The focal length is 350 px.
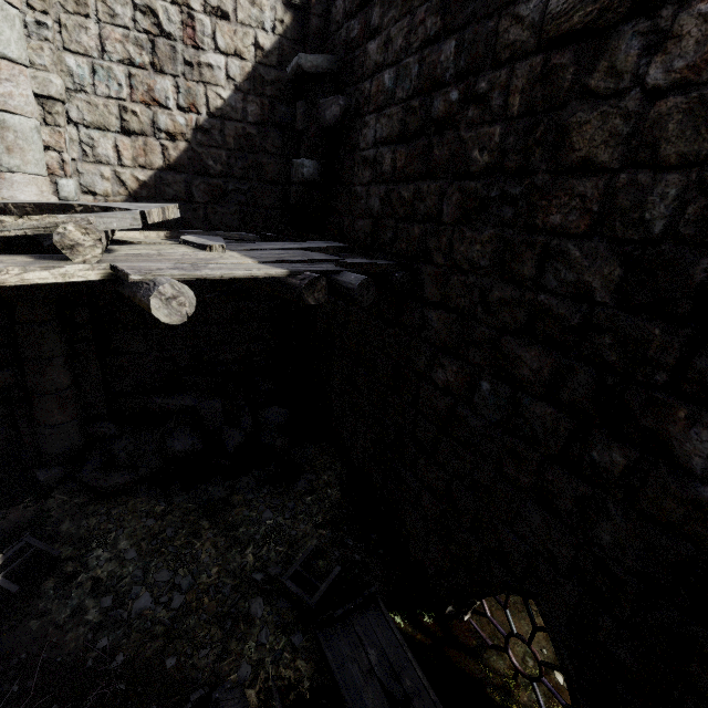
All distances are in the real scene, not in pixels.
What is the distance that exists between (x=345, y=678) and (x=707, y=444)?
14.1 ft

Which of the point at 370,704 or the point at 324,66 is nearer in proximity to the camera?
the point at 370,704

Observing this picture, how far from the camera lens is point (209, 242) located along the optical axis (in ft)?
12.7

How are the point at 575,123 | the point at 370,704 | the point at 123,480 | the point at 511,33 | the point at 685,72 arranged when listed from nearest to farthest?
the point at 685,72, the point at 575,123, the point at 511,33, the point at 370,704, the point at 123,480

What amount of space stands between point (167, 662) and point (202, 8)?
928 centimetres

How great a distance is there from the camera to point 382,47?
4875mm

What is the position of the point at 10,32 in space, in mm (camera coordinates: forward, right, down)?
(4508, -4374, -4092)

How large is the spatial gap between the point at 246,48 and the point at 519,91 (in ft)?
17.5

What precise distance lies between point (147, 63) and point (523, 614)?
9.96 meters

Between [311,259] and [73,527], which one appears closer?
[311,259]

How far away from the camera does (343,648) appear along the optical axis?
4285 mm

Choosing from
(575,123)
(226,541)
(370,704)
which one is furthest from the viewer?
(226,541)

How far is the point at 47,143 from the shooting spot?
518cm

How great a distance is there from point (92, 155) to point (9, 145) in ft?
3.52

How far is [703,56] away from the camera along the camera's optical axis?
2.18m

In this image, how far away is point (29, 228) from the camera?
2490 millimetres

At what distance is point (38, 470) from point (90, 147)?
213 inches

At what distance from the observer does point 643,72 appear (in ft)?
7.98

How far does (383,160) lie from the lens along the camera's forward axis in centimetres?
501

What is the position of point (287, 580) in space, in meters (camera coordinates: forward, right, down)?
(4.67, -0.88, 2.99)

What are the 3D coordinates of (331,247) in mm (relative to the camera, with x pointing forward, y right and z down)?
(4801, -308, -1448)

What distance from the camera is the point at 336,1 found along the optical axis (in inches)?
231
